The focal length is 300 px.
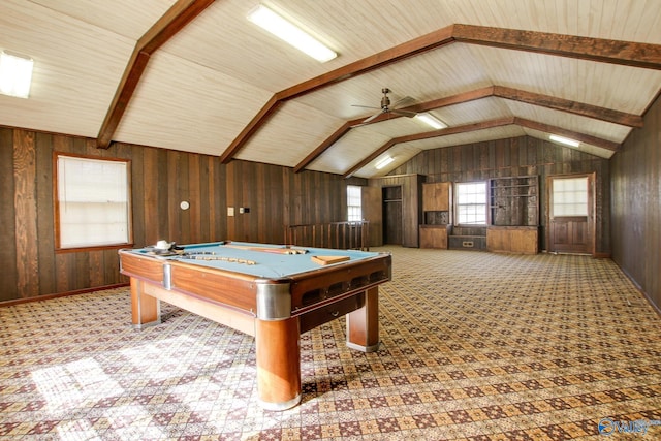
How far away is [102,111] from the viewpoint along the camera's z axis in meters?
4.79

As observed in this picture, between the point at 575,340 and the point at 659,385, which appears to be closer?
the point at 659,385

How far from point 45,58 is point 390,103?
5281mm

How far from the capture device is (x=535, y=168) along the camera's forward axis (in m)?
8.73

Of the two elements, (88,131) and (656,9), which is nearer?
(656,9)

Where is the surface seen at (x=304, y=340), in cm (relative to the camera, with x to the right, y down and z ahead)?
(-27, 121, 305)

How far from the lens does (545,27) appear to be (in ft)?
9.69

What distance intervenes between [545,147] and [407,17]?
7.30 metres

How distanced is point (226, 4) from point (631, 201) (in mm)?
6539

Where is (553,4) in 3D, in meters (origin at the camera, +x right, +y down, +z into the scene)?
(1.89, -1.84, 2.56)

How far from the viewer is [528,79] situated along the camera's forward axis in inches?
174

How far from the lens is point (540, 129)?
22.1 feet

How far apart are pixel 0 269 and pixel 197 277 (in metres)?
4.35

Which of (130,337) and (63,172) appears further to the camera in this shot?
(63,172)

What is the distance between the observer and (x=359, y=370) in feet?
7.91

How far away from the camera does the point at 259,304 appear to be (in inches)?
71.5

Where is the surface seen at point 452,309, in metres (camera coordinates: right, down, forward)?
(1.57, 1.14, 3.86)

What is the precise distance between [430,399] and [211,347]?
2004 mm

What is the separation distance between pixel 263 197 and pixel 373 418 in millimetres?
6727

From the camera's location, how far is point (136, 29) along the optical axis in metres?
3.67

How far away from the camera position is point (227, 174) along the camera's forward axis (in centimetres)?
720

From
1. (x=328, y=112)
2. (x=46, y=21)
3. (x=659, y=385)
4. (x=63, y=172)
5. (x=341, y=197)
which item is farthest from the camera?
(x=341, y=197)

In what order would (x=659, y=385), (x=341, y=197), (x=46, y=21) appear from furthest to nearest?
(x=341, y=197) → (x=46, y=21) → (x=659, y=385)
